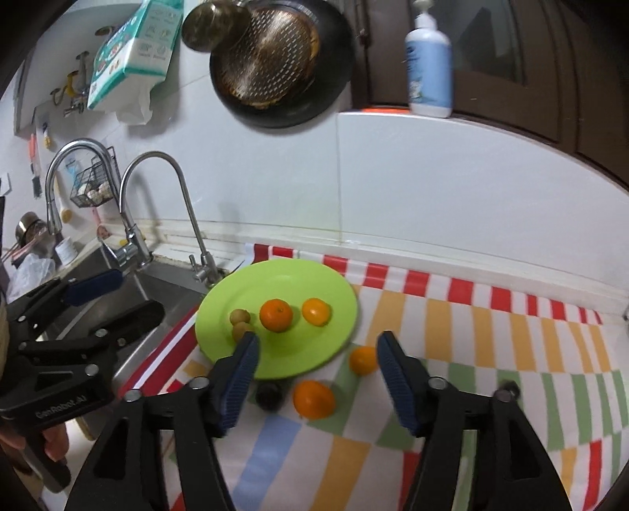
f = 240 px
Where is the striped cloth located at (477, 336) relative to the green plate located at (298, 350) in the image, left or right? Right.
The striped cloth located at (477, 336) is the destination. Which way should the big orange located at (276, 313) be pushed: left or right? Right.
Compared with 0.03m, is the big orange located at (276, 313) wider? Yes.
